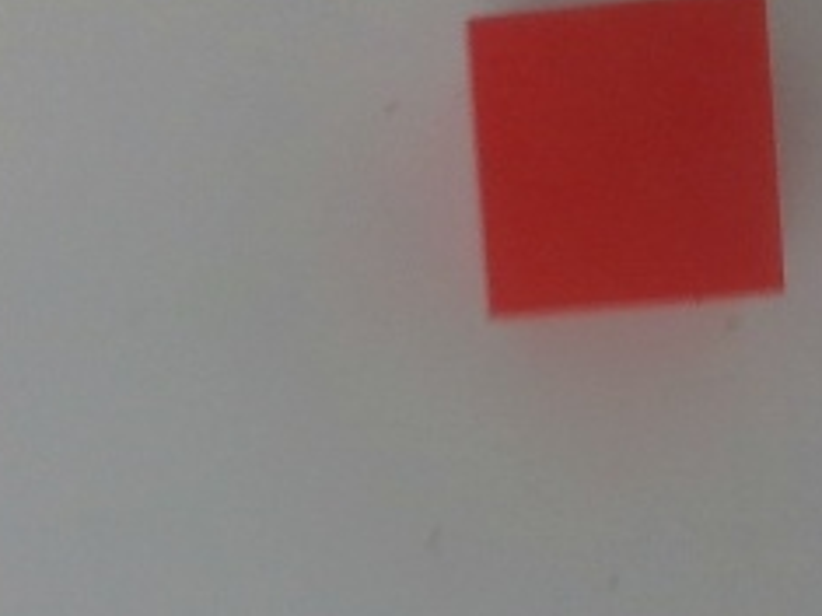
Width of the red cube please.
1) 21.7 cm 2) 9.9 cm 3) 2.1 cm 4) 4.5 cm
4) 4.5 cm
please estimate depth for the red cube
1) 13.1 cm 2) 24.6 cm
2) 24.6 cm
